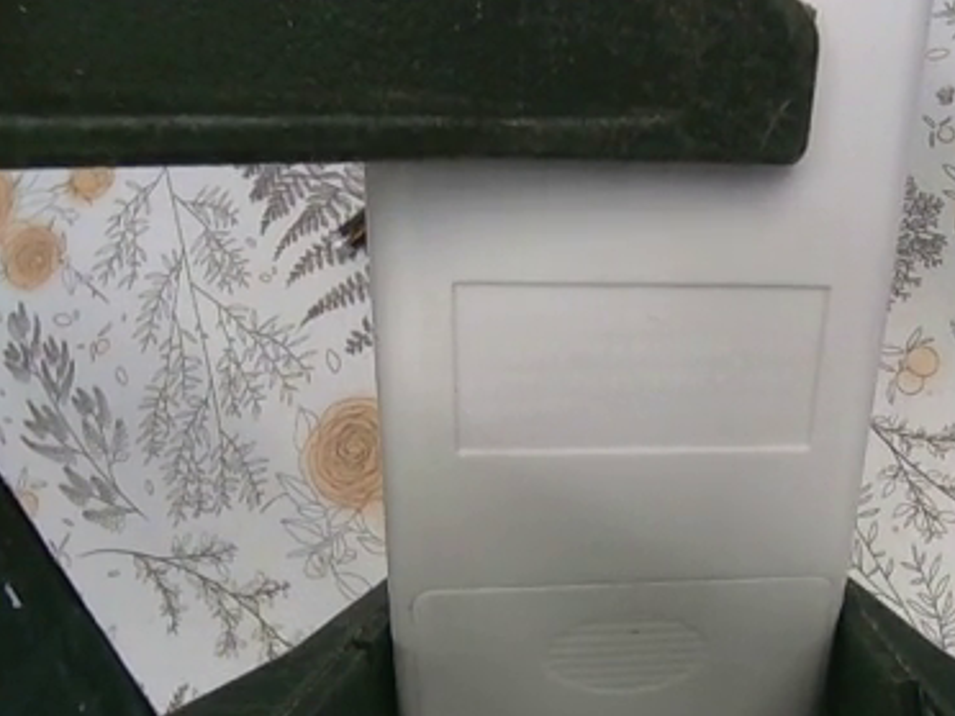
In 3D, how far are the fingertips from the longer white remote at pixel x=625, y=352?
About 56 mm straight-line.

